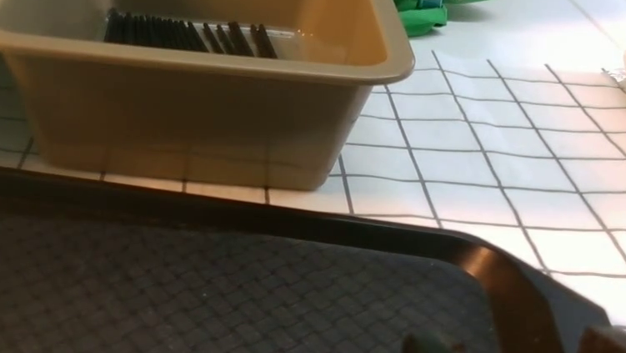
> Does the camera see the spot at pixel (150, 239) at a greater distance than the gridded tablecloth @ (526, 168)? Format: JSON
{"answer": false}
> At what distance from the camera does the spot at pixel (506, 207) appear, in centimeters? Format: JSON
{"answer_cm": 46.7}
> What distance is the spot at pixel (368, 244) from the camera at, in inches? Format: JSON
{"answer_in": 16.4}
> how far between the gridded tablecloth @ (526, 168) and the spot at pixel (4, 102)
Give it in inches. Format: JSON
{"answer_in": 13.8}
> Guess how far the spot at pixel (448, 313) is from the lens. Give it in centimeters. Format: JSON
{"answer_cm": 37.8}
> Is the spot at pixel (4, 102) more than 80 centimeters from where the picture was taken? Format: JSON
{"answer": false}
